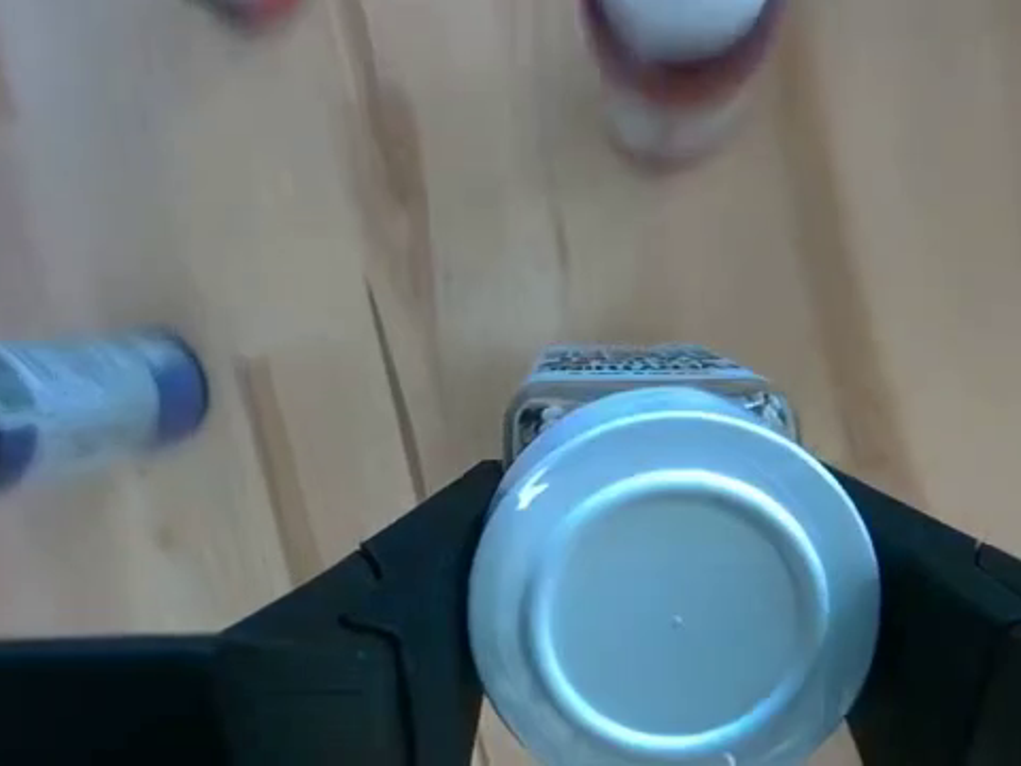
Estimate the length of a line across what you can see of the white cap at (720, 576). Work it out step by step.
True span ≈ 4.3 cm
Opposite edges: (473, 576), (877, 576)
Span in the image = 877 - 473 = 404 px
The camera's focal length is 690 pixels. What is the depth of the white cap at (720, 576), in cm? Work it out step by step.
Distance from the camera = focal length × true span / span in the image = 690 × 4.3 / 404 = 7.3 cm
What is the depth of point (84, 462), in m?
0.16
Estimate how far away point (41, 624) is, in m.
0.21
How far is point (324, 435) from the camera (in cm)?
19.8
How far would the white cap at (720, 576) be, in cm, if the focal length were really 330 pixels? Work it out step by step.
Distance from the camera = focal length × true span / span in the image = 330 × 4.3 / 404 = 3.5 cm
